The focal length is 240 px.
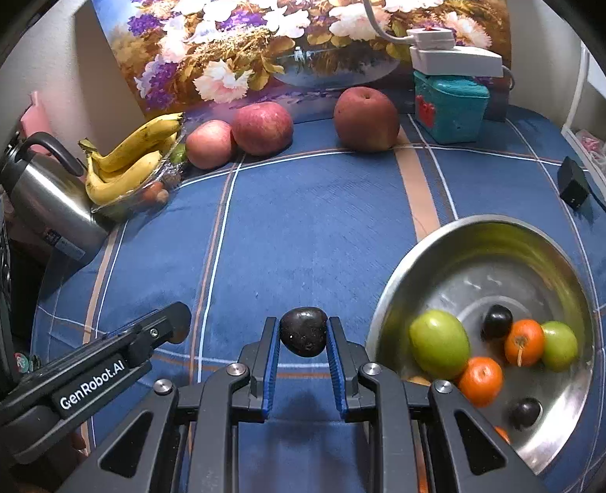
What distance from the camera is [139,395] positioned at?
17.4 centimetres

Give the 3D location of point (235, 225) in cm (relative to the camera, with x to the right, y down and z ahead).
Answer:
(-7.2, -2.2, 24.8)

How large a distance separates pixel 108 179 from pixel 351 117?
14.92 inches

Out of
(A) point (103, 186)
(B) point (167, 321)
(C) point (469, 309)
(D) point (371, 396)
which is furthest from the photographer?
(A) point (103, 186)

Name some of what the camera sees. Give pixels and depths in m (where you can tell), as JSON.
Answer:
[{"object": "steel bowl", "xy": [477, 244], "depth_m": 0.163}, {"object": "teal box", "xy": [450, 107], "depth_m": 0.201}, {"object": "white power strip", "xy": [454, 58]}, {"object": "flower painting", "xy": [301, 41]}, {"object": "black adapter", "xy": [573, 188]}]

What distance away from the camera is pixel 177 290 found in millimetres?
227

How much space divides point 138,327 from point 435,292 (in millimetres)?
206

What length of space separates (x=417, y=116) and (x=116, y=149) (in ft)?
1.44

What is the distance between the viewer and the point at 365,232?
210 mm

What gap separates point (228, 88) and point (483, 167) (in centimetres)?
35.2

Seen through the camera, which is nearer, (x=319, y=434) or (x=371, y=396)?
(x=371, y=396)

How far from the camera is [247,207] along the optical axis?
0.26m

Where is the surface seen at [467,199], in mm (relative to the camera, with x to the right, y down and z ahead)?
(169, -51, 201)

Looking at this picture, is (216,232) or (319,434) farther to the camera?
(216,232)

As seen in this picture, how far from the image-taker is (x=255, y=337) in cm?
18.6

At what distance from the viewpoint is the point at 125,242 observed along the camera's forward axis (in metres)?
0.29

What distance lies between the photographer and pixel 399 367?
0.475 feet

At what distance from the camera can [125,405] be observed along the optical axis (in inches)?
6.65
